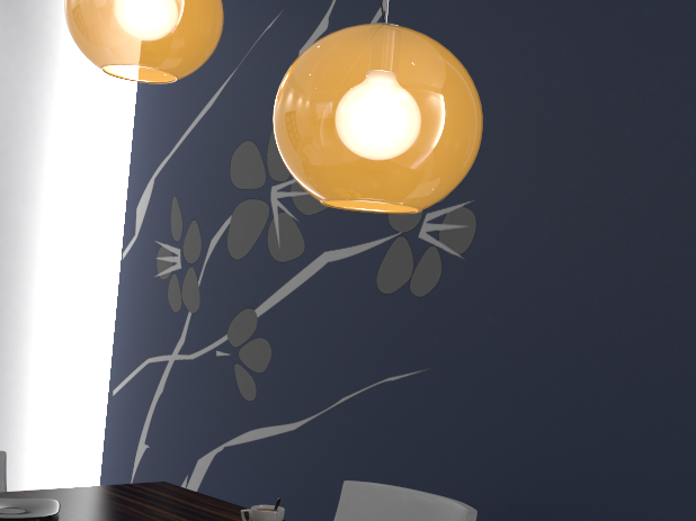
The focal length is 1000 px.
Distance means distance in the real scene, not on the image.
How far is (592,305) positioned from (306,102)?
5.95ft

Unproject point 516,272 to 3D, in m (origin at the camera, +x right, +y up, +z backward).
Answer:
(0.57, -0.04, -3.38)

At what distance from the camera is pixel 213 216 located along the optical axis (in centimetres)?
476

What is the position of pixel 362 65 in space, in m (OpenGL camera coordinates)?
(0.02, 0.30, -1.55)

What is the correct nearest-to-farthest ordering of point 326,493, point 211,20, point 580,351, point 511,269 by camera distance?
point 211,20, point 580,351, point 511,269, point 326,493

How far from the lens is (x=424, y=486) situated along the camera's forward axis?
3.60m

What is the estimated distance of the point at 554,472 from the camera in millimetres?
3183

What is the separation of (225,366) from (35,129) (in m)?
1.79

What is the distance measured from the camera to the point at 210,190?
4803 mm

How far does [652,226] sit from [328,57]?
1727 mm

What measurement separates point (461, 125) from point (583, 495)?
73.3 inches

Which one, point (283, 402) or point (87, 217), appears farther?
point (87, 217)

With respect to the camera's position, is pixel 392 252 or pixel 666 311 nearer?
pixel 666 311

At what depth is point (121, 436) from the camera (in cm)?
519

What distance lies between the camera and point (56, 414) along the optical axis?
546 centimetres

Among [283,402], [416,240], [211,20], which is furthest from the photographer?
[283,402]

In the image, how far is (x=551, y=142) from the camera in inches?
131

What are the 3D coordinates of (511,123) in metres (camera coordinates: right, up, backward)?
(0.57, 0.48, -3.46)

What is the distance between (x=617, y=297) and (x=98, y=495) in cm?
165

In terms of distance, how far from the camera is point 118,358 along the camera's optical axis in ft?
17.3

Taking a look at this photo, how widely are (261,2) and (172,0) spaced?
2.53m

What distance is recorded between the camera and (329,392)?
13.2 ft

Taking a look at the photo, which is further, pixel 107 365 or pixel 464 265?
pixel 107 365
